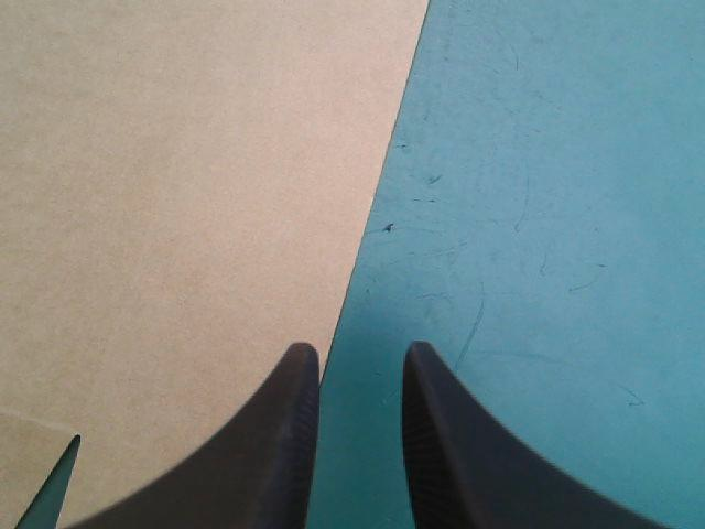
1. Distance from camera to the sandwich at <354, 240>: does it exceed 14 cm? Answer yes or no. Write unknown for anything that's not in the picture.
unknown
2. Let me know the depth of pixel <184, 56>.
About 27.9 cm
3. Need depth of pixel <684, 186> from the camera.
About 27.1 cm
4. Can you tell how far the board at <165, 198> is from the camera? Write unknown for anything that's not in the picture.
About 26.9 cm
